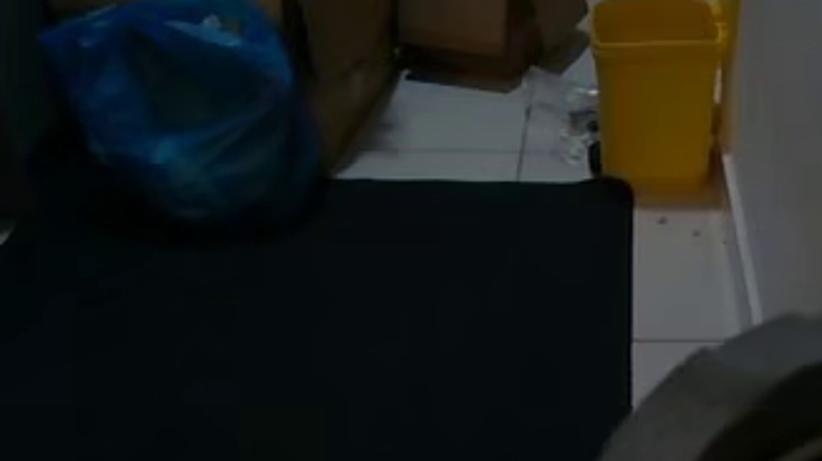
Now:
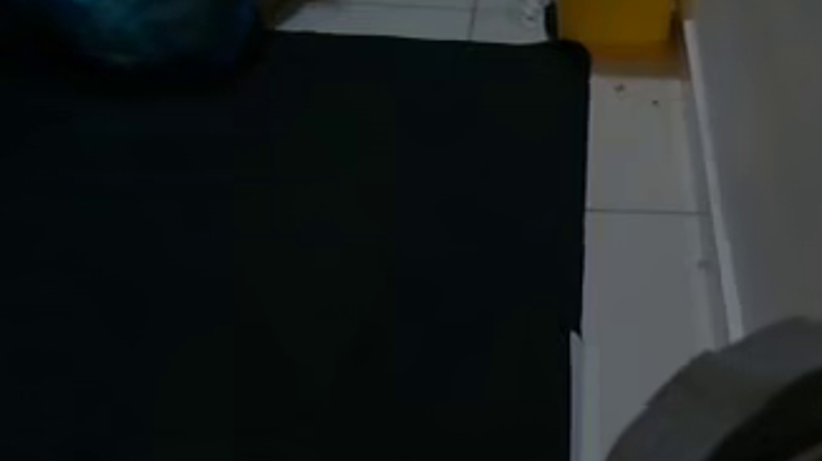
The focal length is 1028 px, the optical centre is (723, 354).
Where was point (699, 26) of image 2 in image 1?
[737, 159]
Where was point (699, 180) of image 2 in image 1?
[742, 308]
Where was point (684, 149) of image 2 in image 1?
[726, 278]
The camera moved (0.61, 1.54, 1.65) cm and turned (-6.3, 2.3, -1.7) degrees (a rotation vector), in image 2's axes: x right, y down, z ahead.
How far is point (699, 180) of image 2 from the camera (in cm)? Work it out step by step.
Match in image 1: (742, 308)
Lens distortion: small
Corrected for the turn = (742, 308) rotated by (6.3, -2.3, 1.7) degrees = (704, 194)
Shift in y = 194 - 180 = 14 px
Pixels from centre = 194 - 354 = -160 px
Depth = (focal length * move down - pixels from centre * move ahead) / shift = (1028 * 1.54 - (-160) * 1.65) / 14 = (1583.12 - (-264)) / 14 = 1847.12 / 14 = 131.9 cm
